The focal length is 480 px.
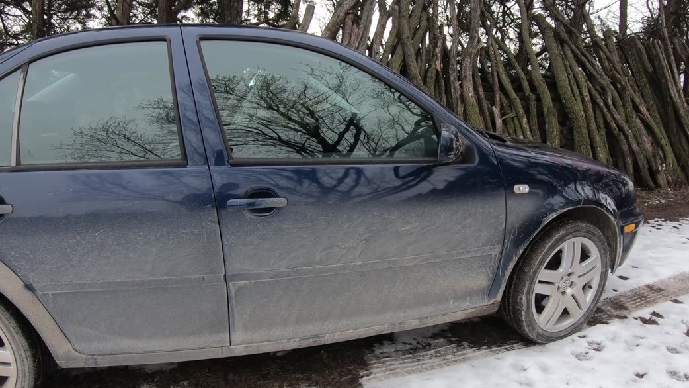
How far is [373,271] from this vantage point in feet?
6.91

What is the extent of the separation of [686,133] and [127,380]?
7479 mm

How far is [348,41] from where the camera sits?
6230 millimetres

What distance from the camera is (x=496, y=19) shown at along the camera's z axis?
28.1 feet

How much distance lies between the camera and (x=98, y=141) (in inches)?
75.7

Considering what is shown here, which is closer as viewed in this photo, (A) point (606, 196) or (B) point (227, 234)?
(B) point (227, 234)

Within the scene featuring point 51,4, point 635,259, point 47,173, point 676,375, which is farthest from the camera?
point 51,4

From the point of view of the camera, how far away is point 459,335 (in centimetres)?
266

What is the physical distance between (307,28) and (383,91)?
173 inches

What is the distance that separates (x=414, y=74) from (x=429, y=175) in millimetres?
4175

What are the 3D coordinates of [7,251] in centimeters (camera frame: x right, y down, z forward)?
(-122, 21, 183)

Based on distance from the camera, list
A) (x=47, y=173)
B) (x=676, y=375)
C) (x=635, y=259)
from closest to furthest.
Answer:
(x=47, y=173) → (x=676, y=375) → (x=635, y=259)

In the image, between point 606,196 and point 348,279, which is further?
point 606,196

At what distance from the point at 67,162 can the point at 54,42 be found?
20.9 inches

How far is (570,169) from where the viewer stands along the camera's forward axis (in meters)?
2.44

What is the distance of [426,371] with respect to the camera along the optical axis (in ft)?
7.59

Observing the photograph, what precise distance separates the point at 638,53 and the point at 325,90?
670 cm

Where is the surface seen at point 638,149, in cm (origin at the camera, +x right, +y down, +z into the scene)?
(394, -59, 618)

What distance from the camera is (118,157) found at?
1908 millimetres

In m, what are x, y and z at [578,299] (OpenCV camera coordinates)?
(1.27, 0.57, 2.53)

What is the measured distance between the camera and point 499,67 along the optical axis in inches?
256

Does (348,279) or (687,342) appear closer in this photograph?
(348,279)

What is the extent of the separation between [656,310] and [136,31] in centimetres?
322
